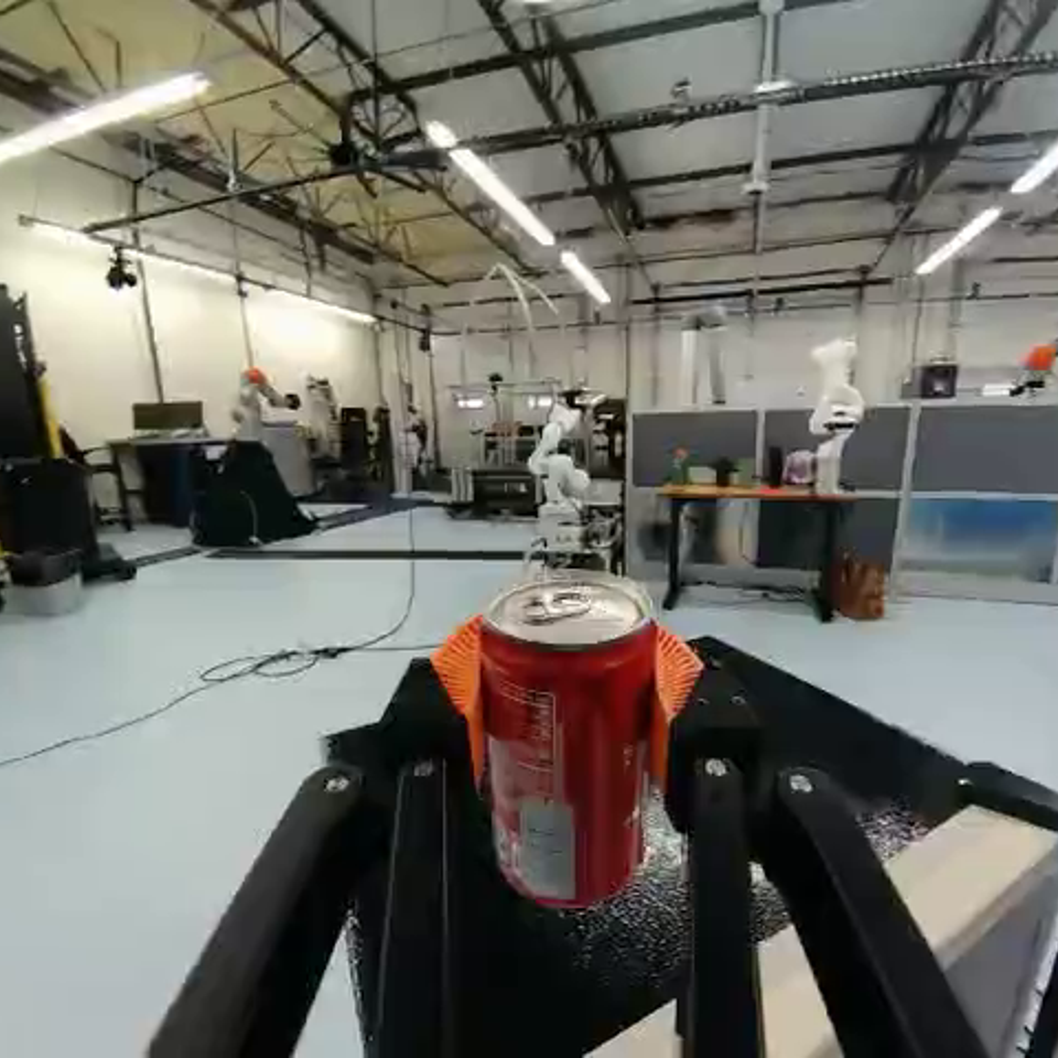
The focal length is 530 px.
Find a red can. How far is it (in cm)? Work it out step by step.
Position in the image: (556, 814)
Edges: (567, 576), (567, 904)
Size in the image = 904 - 576 = 328 px
Physical size ≈ 11.0 cm
Distance from the camera = focal length · physical size / size in the image = 530 · 11.0 / 328 = 17.8 cm
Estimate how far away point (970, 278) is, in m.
6.59
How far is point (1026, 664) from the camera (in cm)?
242.4
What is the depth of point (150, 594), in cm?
347.8
